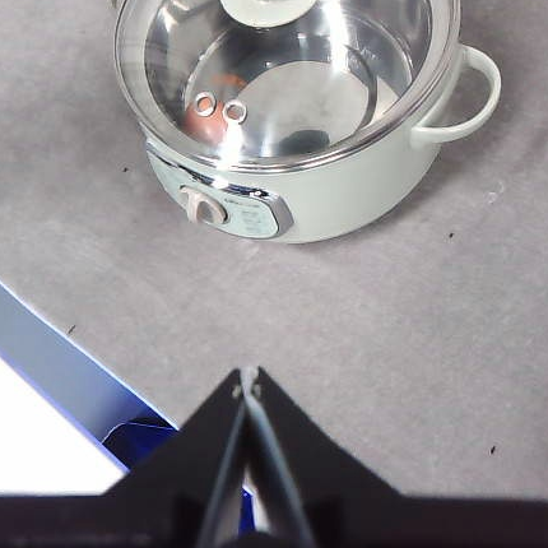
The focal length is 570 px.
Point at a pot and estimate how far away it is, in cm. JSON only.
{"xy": [340, 203], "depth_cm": 40.5}
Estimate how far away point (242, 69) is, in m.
0.52
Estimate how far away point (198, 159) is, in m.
0.38
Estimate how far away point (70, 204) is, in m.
0.54
